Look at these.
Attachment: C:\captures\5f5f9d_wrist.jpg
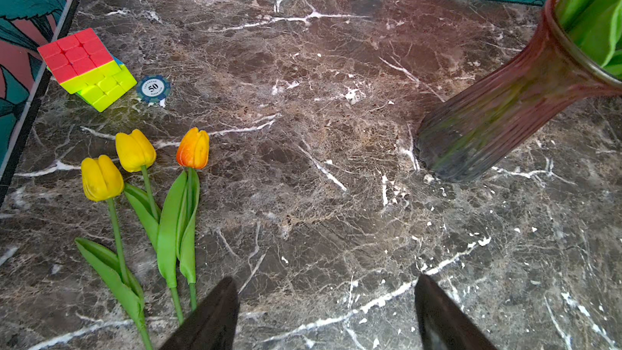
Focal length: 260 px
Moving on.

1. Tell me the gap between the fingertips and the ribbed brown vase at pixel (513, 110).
25.3 centimeters away.
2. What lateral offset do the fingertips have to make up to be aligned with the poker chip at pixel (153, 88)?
22.6 centimeters left, more or less.
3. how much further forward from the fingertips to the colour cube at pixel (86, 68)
That'd be 22.4 centimeters.
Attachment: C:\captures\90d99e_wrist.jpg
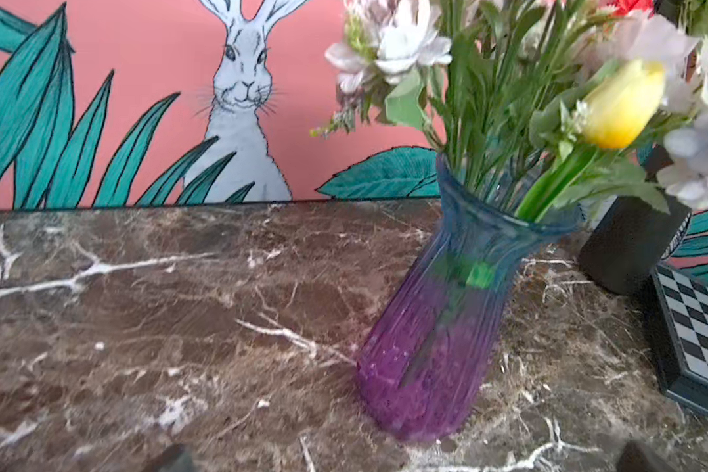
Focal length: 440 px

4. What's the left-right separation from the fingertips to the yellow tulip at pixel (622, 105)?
It comes to 10.9 centimeters right.
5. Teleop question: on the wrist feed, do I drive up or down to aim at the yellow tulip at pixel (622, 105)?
Needs to go up.
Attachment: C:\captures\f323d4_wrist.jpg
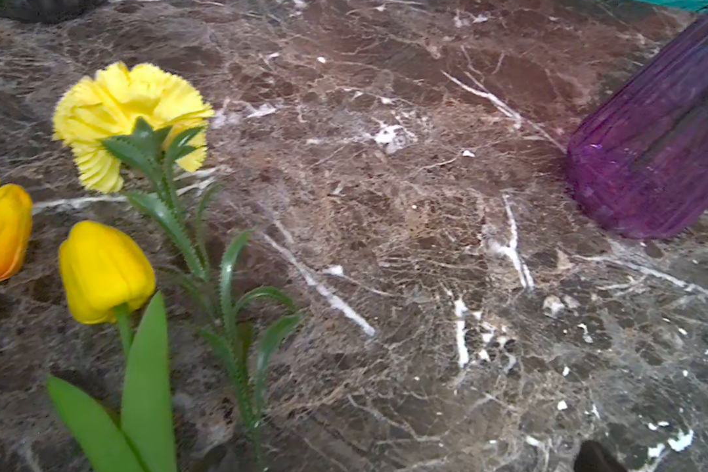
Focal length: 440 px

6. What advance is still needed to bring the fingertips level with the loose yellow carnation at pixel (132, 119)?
16.3 centimeters in the pointing direction.
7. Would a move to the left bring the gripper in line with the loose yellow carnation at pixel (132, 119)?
yes
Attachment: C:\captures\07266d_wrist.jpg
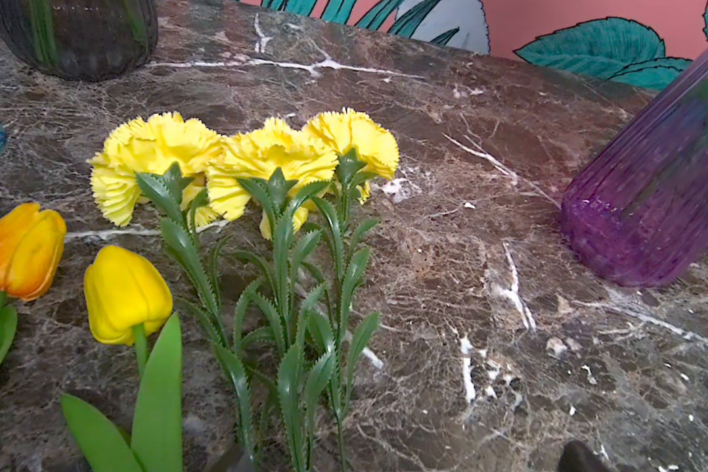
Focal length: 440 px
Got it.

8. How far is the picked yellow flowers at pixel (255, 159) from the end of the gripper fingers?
About 19.5 centimeters from the picked yellow flowers at pixel (255, 159).
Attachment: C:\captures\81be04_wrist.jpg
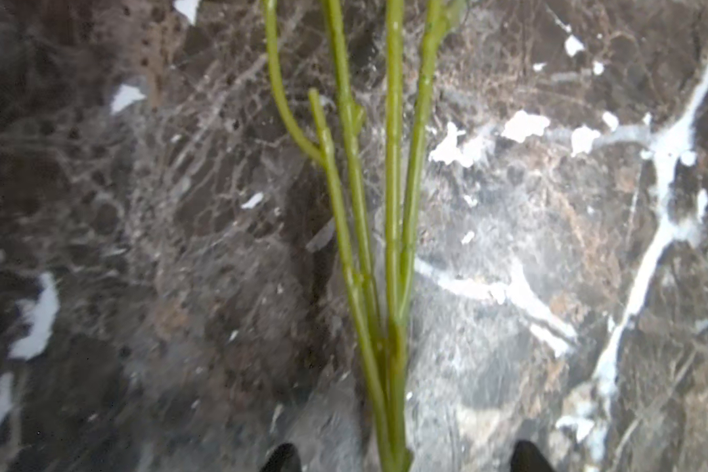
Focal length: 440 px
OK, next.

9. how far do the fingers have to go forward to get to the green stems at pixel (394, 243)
About 4.7 centimeters.
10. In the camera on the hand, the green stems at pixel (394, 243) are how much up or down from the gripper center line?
About 2.4 centimeters up.
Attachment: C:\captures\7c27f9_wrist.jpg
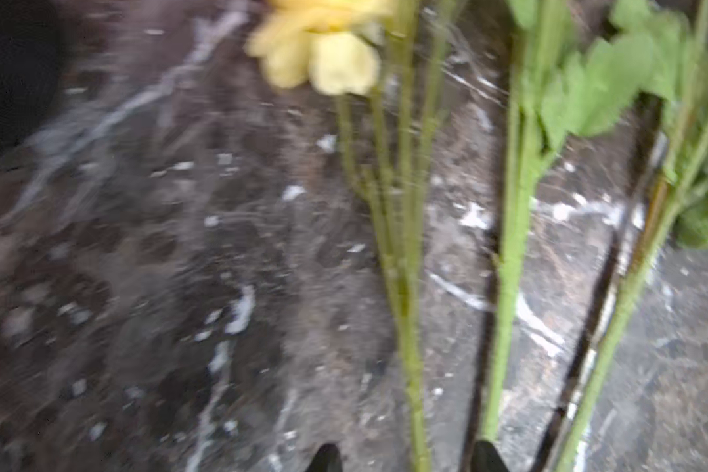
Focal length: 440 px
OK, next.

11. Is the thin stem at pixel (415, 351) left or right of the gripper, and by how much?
0.6 centimeters right to line up with the thin stem at pixel (415, 351).
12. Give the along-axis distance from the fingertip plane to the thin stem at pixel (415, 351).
9.4 centimeters along the approach axis.
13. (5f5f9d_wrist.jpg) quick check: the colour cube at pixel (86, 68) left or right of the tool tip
My answer: left.
